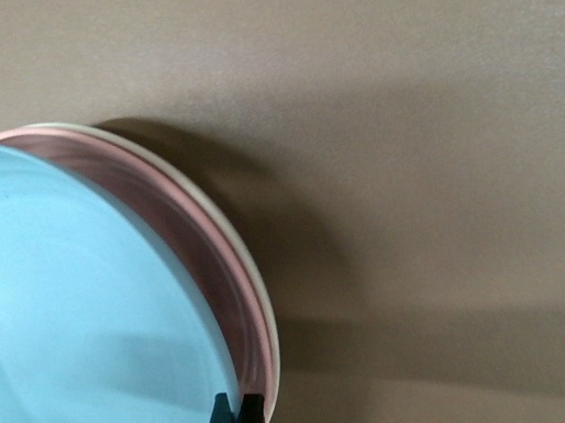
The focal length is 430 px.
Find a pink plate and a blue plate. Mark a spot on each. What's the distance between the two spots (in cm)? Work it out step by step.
Pink plate: pixel (169, 202), depth ≈ 15.6 cm
Blue plate: pixel (71, 348), depth ≈ 19.7 cm
Offset in the image plane ≈ 8.3 cm
Depth offset = 19.7 − 15.6 = 4.1 cm
Straight-line distance = √(offset in the image plane² + depth offset²) = √(8.3² + 4.1²) = 9.3 cm
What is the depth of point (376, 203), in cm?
17.0
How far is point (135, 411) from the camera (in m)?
0.19
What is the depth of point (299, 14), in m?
0.15
